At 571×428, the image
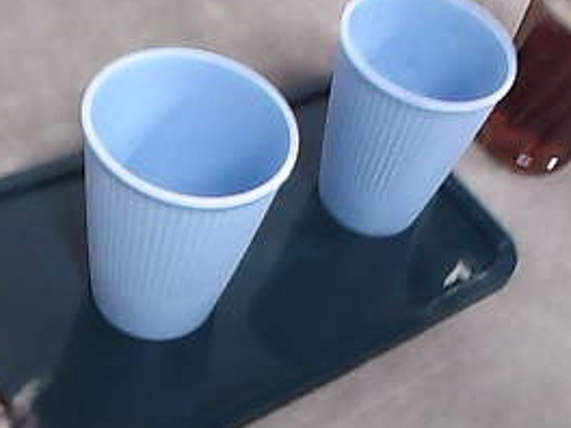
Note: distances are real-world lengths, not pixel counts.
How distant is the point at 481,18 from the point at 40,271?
0.24 m

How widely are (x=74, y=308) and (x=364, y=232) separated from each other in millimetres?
152

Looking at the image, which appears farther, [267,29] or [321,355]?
[267,29]

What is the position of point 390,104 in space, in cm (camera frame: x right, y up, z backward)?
(4.6, 4.8, -42.4)

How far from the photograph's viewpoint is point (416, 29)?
475 millimetres

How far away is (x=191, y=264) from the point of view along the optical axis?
0.39 metres

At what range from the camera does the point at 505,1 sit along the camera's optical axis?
681 mm

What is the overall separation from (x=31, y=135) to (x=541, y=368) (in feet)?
0.93

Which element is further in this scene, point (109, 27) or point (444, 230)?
point (109, 27)

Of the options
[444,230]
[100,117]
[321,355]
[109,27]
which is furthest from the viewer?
[109,27]

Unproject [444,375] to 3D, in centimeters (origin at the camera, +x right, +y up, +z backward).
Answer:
(7.6, -7.7, -46.6)

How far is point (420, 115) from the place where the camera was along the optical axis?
0.42 meters

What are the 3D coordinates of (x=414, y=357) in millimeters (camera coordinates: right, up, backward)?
(62, -69, -468)

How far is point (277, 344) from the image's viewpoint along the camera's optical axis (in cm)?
45.3

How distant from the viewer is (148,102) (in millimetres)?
406

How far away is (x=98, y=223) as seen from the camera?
1.285 feet

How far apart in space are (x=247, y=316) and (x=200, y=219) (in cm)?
10.9

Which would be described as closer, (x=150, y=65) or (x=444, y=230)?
(x=150, y=65)

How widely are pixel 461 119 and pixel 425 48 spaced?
0.07 meters

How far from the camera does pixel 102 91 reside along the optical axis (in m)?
0.38

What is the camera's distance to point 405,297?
0.49m

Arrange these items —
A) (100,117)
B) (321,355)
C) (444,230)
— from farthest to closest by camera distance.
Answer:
(444,230), (321,355), (100,117)

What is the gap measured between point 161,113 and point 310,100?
0.17m
